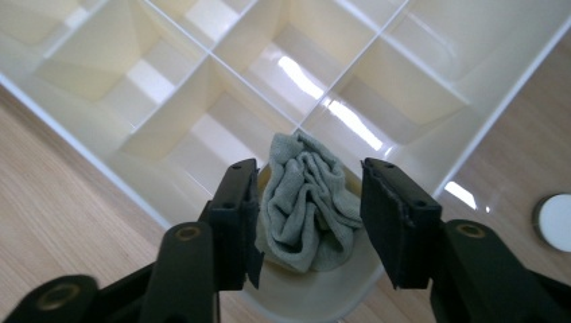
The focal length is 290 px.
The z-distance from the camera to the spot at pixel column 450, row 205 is 18 cm.
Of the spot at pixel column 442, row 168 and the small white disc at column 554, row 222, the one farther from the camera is the small white disc at column 554, row 222.
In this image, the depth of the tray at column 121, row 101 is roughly 19 cm.
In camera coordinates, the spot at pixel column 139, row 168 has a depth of 14 cm.
